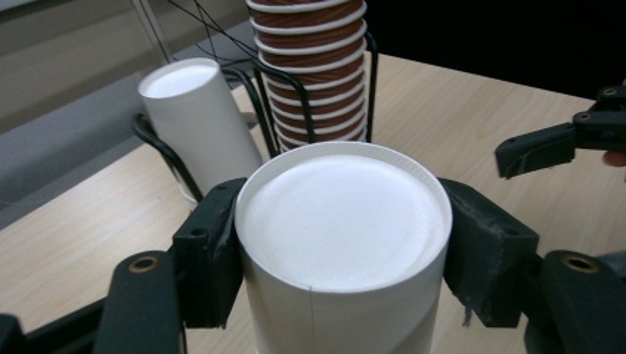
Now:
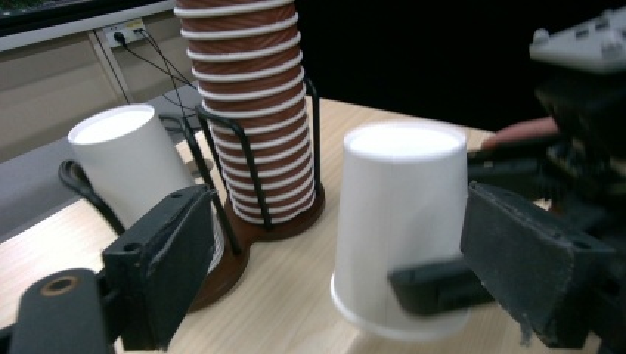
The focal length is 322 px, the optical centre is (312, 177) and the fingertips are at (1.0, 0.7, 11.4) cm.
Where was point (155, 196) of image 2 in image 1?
[220, 152]
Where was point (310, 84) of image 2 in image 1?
[371, 38]
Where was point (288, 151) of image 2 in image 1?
[344, 109]
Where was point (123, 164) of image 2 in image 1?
[191, 118]
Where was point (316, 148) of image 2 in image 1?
[370, 105]
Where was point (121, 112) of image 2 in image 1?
[185, 67]
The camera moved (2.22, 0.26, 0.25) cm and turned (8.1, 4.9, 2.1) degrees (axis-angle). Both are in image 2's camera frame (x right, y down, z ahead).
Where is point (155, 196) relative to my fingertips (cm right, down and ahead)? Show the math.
Same point in image 1: (220, 152)
Lens distortion: small
Corrected for the turn = (220, 152) rotated by (-8.1, -4.9, -2.1) degrees = (189, 202)
Shift in x = 189 - 155 = 34 px
Pixels from centre = 189 - 312 = -123 px
Depth = (focal length * move right - pixels from centre * move ahead) / shift = (322 * 2.22 - (-123) * 0.25) / 34 = (714.84 - (-30.75)) / 34 = 745.59 / 34 = 21.9 cm
Right of the camera = (x - centre x) * depth / focal length = (155 - 312) * 21.9 / 322 = -10.7 cm
Down from the camera = (y - centre y) * depth / focal length = (196 - 177) * 21.9 / 322 = 1.3 cm
From the fingertips = (right, down, depth) - fingertips = (-10.7, 1.3, 21.9) - (1.0, 0.7, 11.4) = (-11.7, 0.6, 10.5) cm
If I closed now, would that point be between the fingertips? no
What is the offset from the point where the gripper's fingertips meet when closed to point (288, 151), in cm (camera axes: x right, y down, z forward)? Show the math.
Same point in image 1: (344, 109)
Lens distortion: small
Corrected for the turn = (344, 109) rotated by (-8.1, -4.9, -2.1) degrees = (314, 155)
Shift in x = 314 - 288 = 26 px
Pixels from centre = 314 - 312 = 2 px
Depth = (focal length * move right - pixels from centre * move ahead) / shift = (322 * 2.22 - 2 * 0.25) / 26 = (714.84 - 0.5) / 26 = 714.34 / 26 = 27.5 cm
Right of the camera = (x - centre x) * depth / focal length = (288 - 312) * 27.5 / 322 = -2.0 cm
Down from the camera = (y - centre y) * depth / focal length = (151 - 177) * 27.5 / 322 = -2.2 cm
From the fingertips = (right, down, depth) - fingertips = (-2.0, -2.2, 27.5) - (1.0, 0.7, 11.4) = (-3.0, -2.9, 16.1) cm
If I closed now, would that point be between the fingertips? no
